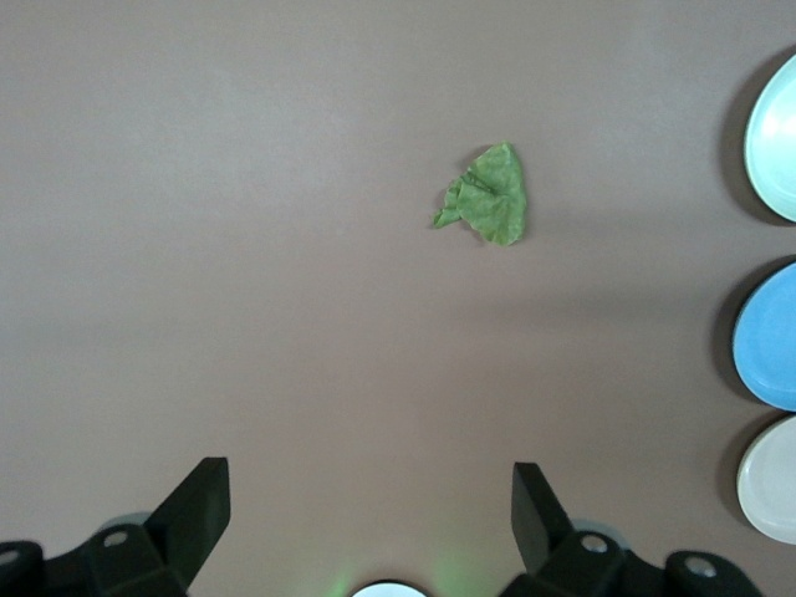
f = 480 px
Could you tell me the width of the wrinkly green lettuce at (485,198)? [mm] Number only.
84

